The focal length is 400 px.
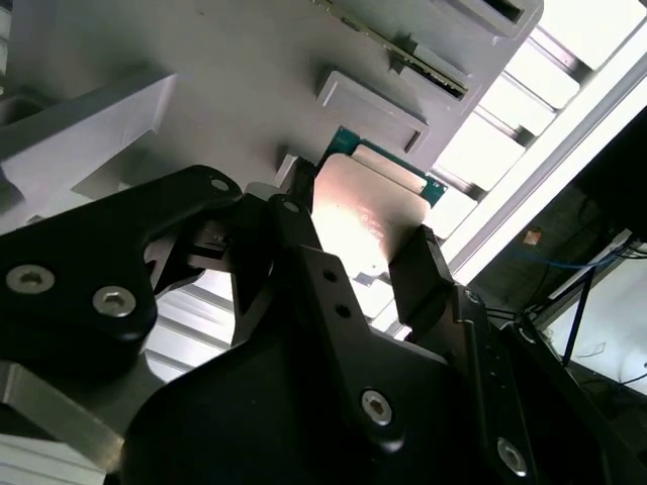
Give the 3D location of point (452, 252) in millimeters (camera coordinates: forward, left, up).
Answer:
(263, -85, -8)

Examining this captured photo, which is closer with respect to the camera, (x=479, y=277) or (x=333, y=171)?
(x=333, y=171)

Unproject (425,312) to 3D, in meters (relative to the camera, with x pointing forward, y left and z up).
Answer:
(0.130, -0.033, -0.024)

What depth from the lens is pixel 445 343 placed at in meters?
0.105

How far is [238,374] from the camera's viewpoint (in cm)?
6.6

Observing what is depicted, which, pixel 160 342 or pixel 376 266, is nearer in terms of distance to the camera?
pixel 376 266

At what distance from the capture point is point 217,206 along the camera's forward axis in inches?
4.10

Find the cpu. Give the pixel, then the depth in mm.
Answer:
(364, 216), 146 mm

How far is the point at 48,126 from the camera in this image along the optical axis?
11.9cm

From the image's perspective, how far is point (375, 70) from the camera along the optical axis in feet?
0.648

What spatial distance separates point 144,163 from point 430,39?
0.165 m

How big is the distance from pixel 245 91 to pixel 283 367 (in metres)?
0.169

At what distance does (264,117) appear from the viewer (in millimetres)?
211

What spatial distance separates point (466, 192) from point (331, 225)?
129mm

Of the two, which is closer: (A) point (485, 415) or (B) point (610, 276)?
(A) point (485, 415)

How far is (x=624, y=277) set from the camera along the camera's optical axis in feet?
3.743

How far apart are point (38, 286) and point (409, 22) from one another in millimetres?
187

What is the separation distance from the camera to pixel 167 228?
3.52 inches
